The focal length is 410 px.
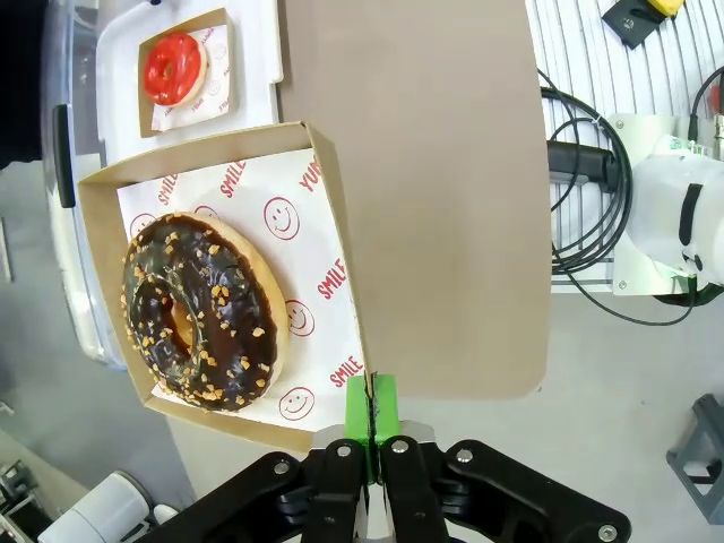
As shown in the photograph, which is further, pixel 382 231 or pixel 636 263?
pixel 636 263

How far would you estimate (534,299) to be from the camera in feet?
1.279

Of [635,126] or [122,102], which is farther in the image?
[122,102]

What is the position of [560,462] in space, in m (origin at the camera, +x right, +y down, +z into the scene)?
(0.773, 0.717, 1.346)

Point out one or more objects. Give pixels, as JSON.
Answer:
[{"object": "box", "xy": [205, 151]}, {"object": "donut", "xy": [198, 311]}]

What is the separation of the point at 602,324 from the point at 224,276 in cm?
134.6

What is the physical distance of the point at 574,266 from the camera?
46.7 centimetres

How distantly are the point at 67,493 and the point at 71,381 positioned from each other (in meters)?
2.018

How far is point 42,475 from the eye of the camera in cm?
323.8

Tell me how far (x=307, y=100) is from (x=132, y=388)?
87.22 inches

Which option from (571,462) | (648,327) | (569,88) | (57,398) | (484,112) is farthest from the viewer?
(57,398)

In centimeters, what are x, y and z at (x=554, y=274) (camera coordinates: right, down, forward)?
(24.6, -0.3, 48.1)

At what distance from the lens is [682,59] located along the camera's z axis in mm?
371

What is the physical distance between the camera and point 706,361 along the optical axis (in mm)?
1077

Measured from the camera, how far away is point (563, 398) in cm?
128.3

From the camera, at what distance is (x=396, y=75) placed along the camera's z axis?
1.220ft

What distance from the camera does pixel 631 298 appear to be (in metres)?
1.077

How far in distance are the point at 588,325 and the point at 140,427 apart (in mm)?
2389
